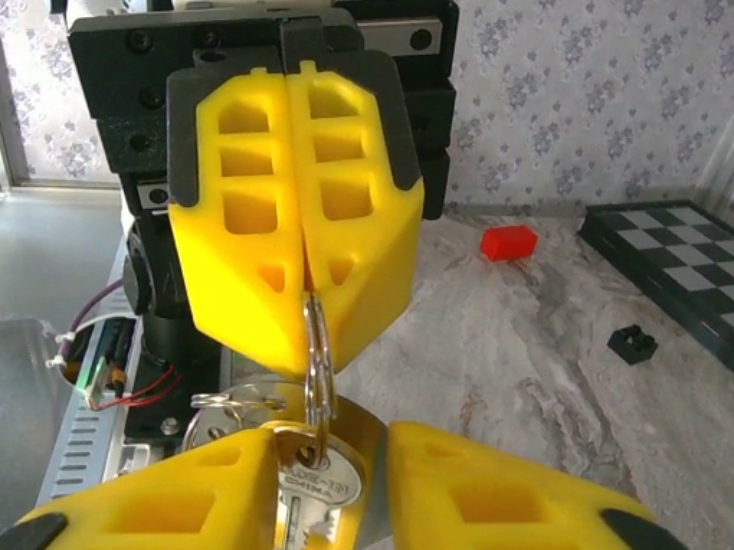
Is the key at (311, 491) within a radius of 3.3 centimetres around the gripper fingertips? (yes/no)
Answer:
Yes
